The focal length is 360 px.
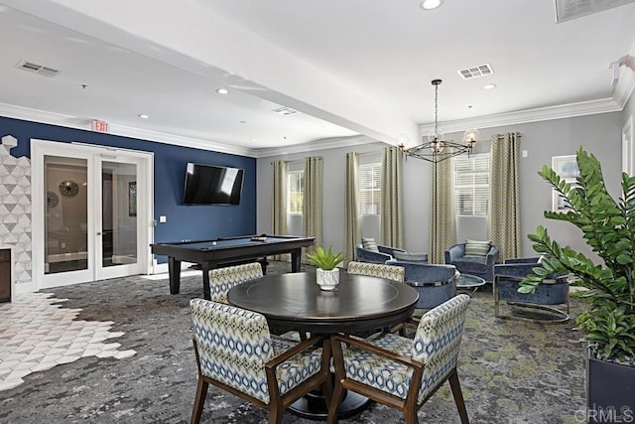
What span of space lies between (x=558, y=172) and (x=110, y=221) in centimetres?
807

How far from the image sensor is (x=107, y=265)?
6.96m

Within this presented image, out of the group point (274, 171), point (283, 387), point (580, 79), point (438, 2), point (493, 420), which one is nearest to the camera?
point (283, 387)

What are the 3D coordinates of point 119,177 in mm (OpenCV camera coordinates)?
(-3948, -693, 7145)

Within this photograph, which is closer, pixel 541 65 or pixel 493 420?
pixel 493 420

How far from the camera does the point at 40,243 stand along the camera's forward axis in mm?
5973

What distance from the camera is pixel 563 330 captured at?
405 centimetres

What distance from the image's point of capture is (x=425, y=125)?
7.00m

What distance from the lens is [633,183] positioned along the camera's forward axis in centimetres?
169

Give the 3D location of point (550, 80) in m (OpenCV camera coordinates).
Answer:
(3.00, -1.69, 4.62)

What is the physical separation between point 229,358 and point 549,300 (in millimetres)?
3953

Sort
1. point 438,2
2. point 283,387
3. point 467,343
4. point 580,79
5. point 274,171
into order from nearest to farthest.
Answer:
1. point 283,387
2. point 438,2
3. point 467,343
4. point 580,79
5. point 274,171

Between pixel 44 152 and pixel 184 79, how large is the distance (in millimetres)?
3449

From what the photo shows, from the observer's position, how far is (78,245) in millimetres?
6508

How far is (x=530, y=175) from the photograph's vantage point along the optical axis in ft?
19.8

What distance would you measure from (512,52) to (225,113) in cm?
424

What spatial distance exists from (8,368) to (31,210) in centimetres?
369

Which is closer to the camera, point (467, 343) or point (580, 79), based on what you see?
point (467, 343)

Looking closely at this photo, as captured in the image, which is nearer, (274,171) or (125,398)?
(125,398)

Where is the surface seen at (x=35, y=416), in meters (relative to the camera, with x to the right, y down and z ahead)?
(-1.87, 1.36, 2.38)

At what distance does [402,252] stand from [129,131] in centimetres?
572

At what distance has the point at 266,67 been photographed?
3.51m

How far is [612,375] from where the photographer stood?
156 centimetres
